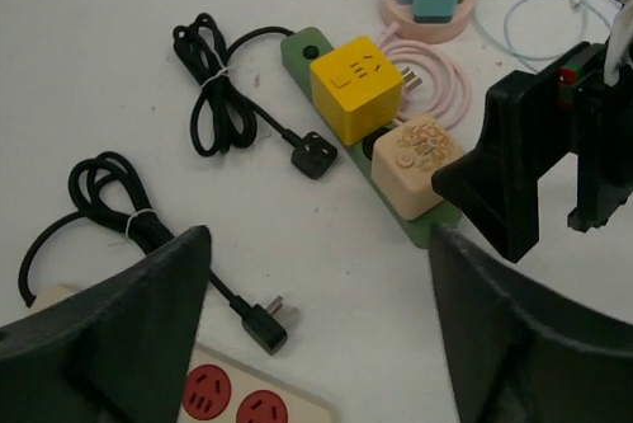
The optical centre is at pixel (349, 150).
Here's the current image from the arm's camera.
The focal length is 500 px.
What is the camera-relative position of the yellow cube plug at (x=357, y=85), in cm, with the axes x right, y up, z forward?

(0.6, 5.2, 40.2)

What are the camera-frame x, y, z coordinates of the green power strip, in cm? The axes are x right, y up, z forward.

(-4.6, 10.2, 49.5)

